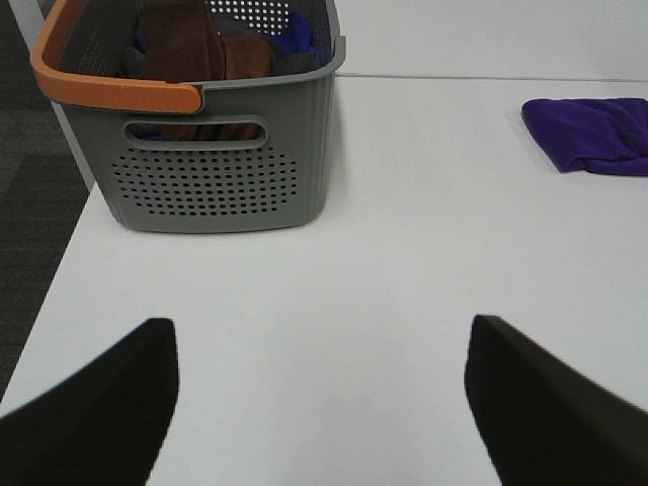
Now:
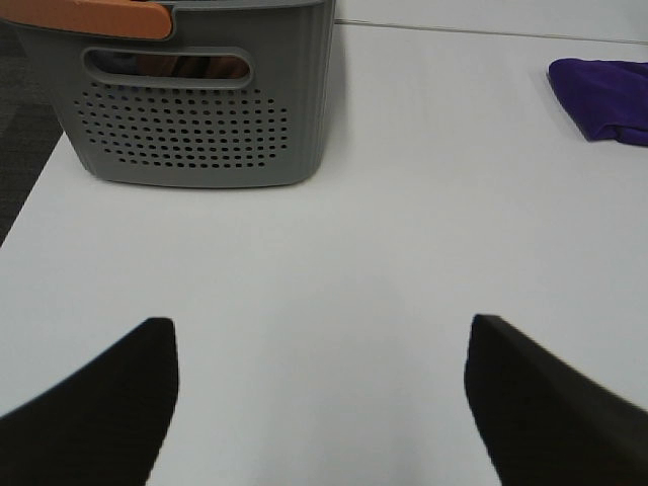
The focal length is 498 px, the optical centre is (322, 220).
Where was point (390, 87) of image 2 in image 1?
[381, 132]
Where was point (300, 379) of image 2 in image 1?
[321, 398]
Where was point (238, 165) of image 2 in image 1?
[253, 211]
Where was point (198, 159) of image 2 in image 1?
[219, 208]
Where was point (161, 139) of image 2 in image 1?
[187, 192]
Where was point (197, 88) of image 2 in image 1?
[220, 149]
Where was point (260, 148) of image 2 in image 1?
[273, 195]
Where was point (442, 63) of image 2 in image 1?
[427, 108]
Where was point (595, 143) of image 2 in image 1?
[567, 174]
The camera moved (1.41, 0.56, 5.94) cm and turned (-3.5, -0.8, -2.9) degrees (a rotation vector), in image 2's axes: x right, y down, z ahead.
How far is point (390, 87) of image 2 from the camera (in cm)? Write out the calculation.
Same point in image 1: (381, 132)
Lens distortion: small
With the camera's turn undone = (381, 132) rotated by (3.5, 0.8, 2.9) degrees = (394, 103)
Shift in y = 103 − 87 = 16 px
Pixels from centre = 103 − 220 = -117 px
Depth = (focal length × move down − pixels from centre × move ahead) / shift = (498 × 0.56 − (-117) × 5.94) / 16 = (278.88 − (-694.98)) / 16 = 973.86 / 16 = 60.9 cm
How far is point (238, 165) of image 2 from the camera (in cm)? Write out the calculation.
Same point in image 1: (253, 211)
Lens distortion: small
With the camera's turn undone = (253, 211) rotated by (3.5, 0.8, 2.9) degrees = (261, 177)
Shift in x = 261 − 238 = 23 px
Pixels from centre = 261 − 322 = -61 px
Depth = (focal length × move right − pixels from centre × move ahead) / shift = (498 × 1.41 − (-61) × 5.94) / 23 = (702.18 − (-362.34)) / 23 = 1064.52 / 23 = 46.3 cm
